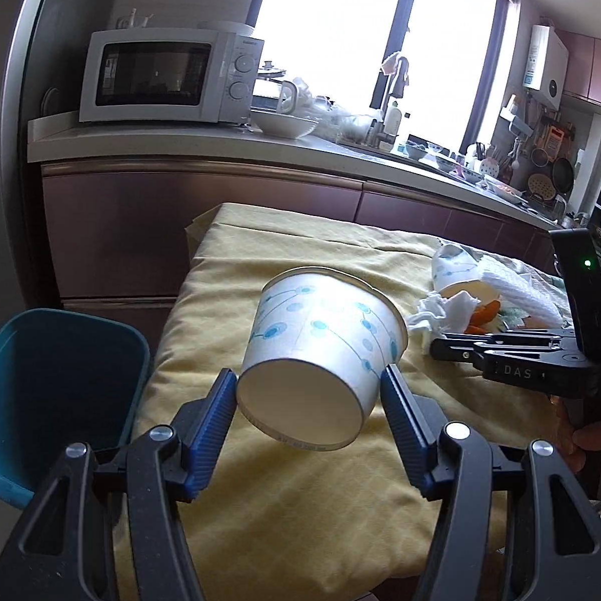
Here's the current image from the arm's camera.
(1) If the paper cup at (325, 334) were moved to exactly where the white tissue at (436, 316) is, would it look bigger in the photo?
A. no
B. yes
Solution: A. no
(2) Could the gripper sweep through the whole right half of the photo and hit the white tissue?
A. yes
B. no
Solution: A. yes
(3) Suppose the camera faces due south. Is the paper cup on the west or east side of the white tissue?
A. east
B. west
Solution: A. east
(4) Suppose a lens blur is added that grows stronger with distance from the camera. Which of the white tissue or the paper cup would be more blurred?
A. the paper cup
B. the white tissue
Solution: B. the white tissue
